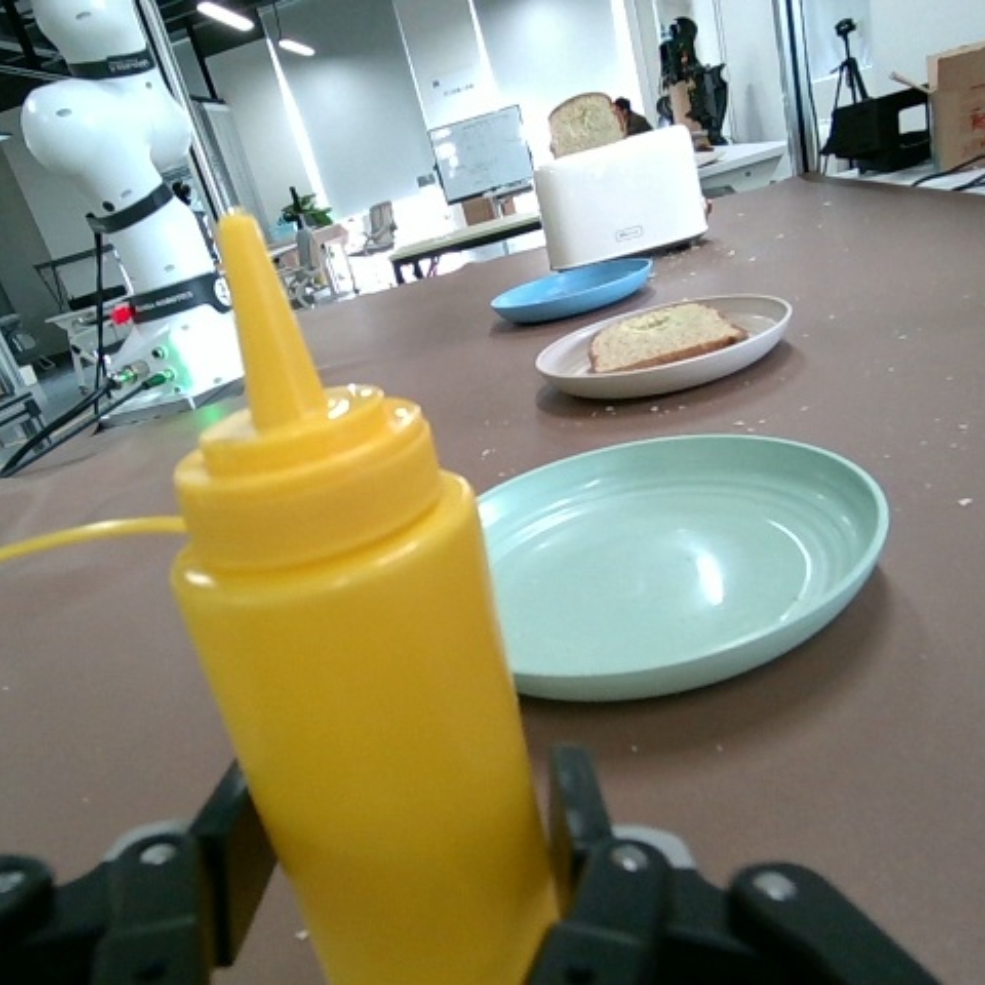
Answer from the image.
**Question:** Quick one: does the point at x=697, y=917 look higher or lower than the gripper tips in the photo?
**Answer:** Lower.

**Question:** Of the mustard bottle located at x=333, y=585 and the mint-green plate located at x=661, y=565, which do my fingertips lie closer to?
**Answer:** The mustard bottle.

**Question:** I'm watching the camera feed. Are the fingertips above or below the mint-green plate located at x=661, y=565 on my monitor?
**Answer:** Below.

